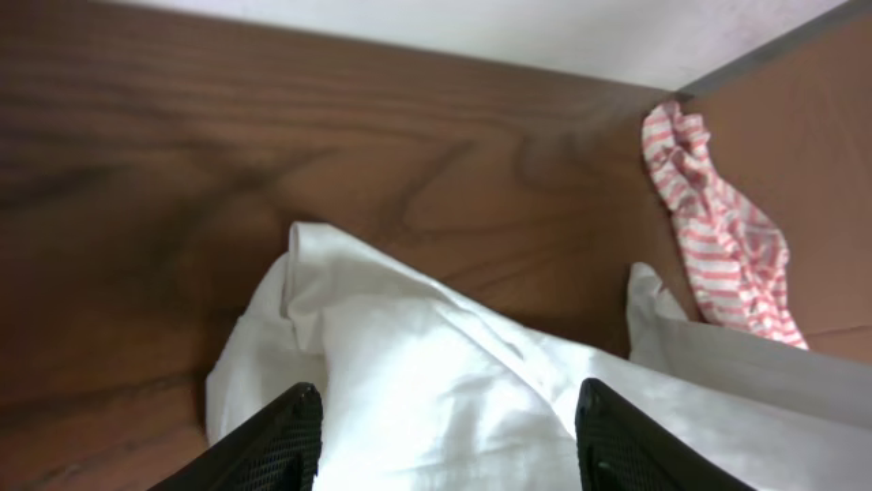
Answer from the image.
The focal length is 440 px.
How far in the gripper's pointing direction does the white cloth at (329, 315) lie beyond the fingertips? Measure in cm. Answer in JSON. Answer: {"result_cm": 5.5}
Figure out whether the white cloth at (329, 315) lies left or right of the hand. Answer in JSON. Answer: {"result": "left"}
